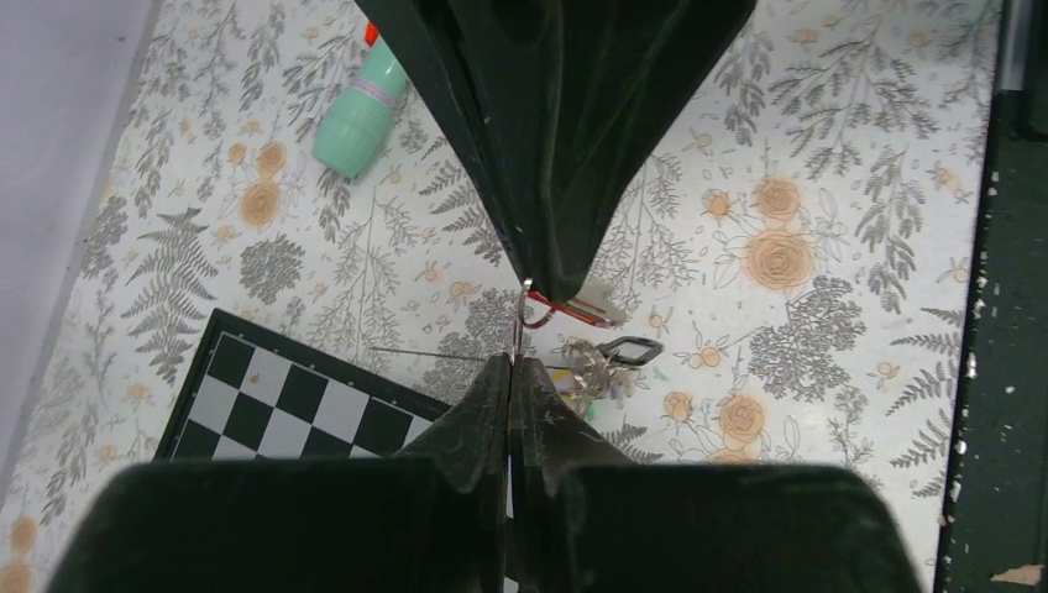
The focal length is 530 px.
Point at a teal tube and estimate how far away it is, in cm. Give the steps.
Pixel: (359, 117)
Edge pixels: (341, 91), (394, 117)
Size in pixels = √((394 − 341)² + (117 − 91)²) = 59 px
Physical size ≈ 4.2 cm
Distance from the camera = focal length × physical size ÷ size in pixels = 530 × 4.2 ÷ 59 = 37.7 cm
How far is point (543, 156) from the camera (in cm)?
8.9
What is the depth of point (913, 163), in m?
0.34
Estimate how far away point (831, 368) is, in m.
0.33
